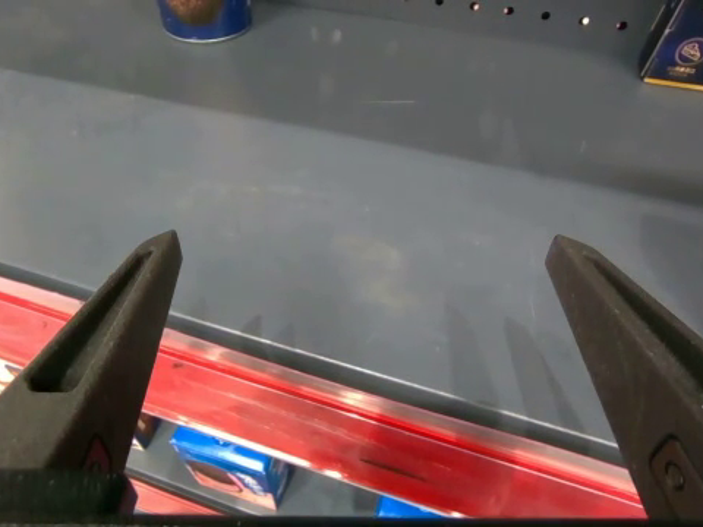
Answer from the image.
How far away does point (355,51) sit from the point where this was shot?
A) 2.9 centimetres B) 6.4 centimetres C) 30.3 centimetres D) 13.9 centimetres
C)
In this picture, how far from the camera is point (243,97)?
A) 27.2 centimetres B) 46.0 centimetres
A)
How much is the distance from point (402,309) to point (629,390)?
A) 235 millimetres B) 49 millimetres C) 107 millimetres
C)
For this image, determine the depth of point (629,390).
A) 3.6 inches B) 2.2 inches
A)
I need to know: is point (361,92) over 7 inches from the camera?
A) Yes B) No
A)
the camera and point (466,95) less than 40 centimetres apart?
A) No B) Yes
B)
